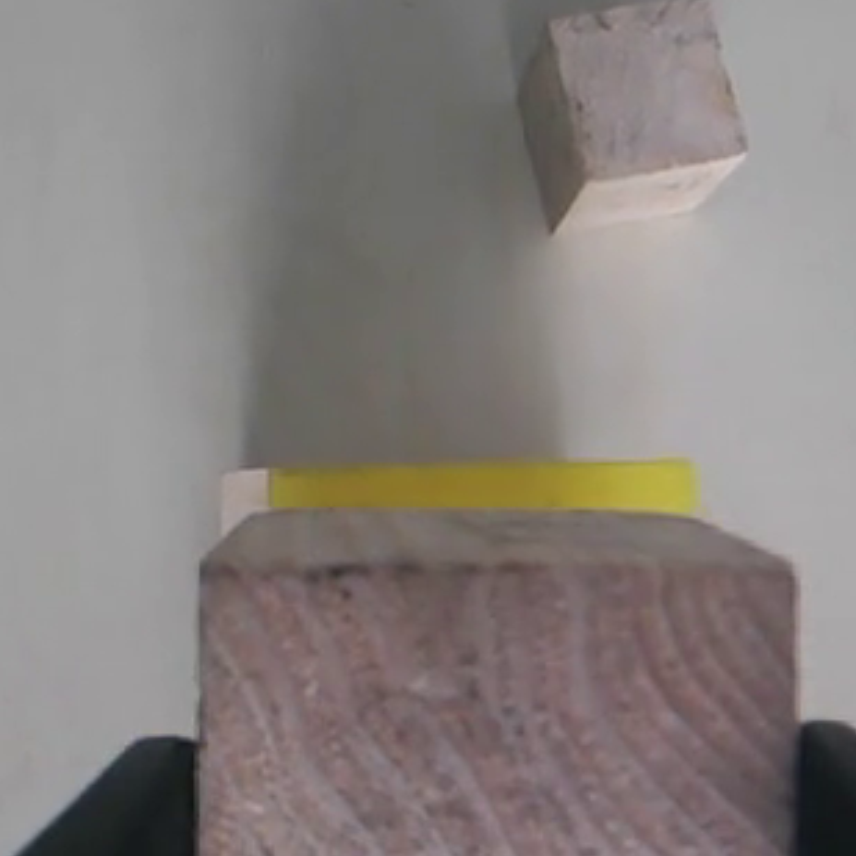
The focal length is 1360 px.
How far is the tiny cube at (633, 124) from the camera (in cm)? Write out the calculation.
Real size ≈ 5.0 cm
Endpoints: (612, 9), (650, 216)
Size in the image = √((650 - 612)² + (216 - 9)²) = 210 px
Distance = focal length · real size / size in the image = 1360 · 5.0 / 210 = 32.4 cm
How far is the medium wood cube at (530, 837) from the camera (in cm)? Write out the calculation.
Real size ≈ 4.5 cm
Endpoints: (199, 836), (789, 839)
Size in the image = √((789 - 199)² + (839 - 836)²) = 590 px
Distance = focal length · real size / size in the image = 1360 · 4.5 / 590 = 10.4 cm
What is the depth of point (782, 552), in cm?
33.8
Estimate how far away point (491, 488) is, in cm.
18.9
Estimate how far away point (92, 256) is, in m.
0.327
